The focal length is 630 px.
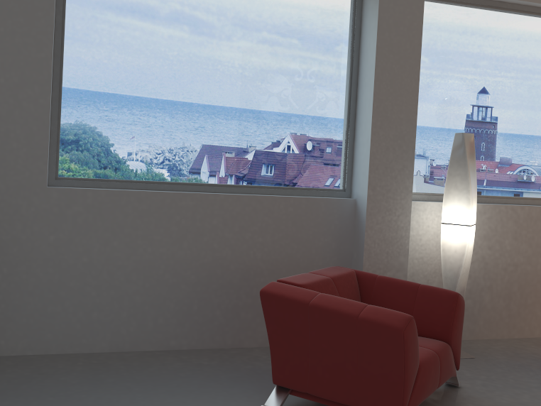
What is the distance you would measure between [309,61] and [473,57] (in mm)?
1552

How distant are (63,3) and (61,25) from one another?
0.55 feet

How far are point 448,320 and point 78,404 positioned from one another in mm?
2330

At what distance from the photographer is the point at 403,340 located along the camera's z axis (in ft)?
10.9

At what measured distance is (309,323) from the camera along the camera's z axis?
3.63 meters

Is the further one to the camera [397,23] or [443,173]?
[443,173]

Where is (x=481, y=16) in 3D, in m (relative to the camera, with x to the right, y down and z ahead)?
(1.87, -1.65, 5.54)

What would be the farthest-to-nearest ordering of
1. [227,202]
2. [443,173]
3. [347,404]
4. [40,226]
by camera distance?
[443,173]
[227,202]
[40,226]
[347,404]

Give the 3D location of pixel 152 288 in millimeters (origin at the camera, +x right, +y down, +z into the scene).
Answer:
(-880, 639, 4724)

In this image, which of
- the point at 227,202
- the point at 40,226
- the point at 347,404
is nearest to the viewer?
the point at 347,404

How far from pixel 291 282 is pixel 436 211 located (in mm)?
2036

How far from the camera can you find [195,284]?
4.82 meters

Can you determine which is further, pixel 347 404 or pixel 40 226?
pixel 40 226

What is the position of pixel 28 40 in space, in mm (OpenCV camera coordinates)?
(-1682, -1133, 4325)

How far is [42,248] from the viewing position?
447 cm

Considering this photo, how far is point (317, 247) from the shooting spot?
510 centimetres

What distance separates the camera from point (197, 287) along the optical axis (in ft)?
15.8

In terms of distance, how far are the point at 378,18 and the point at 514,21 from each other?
5.12 feet

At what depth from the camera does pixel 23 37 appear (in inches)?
170

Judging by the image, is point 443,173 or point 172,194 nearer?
point 172,194

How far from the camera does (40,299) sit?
177 inches

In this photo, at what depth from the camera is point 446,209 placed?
16.5ft

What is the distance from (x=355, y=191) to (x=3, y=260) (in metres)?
2.73
